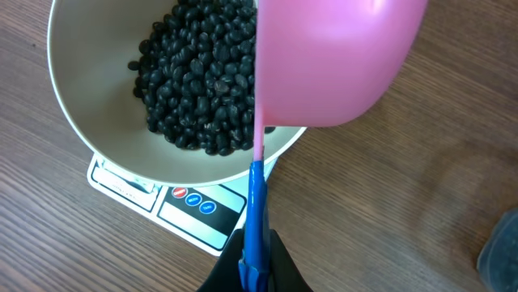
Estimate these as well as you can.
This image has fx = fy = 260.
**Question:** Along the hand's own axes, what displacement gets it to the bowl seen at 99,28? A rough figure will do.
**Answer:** The TCP reaches the bowl seen at 99,28 after a tool-frame translation of 4 inches to the left, 3 inches up and 5 inches forward.

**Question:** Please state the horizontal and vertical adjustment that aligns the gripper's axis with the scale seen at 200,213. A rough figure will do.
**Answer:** The sideways and vertical offset from the gripper's axis to the scale seen at 200,213 is 2 inches to the left and 3 inches down.

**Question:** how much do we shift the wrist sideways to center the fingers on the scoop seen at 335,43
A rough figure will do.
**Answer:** 1 inch to the right, more or less.

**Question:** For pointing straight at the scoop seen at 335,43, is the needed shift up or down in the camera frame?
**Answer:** It has to go up to point at the scoop seen at 335,43.

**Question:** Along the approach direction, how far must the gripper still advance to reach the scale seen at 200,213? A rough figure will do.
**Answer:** Around 4 inches forward.

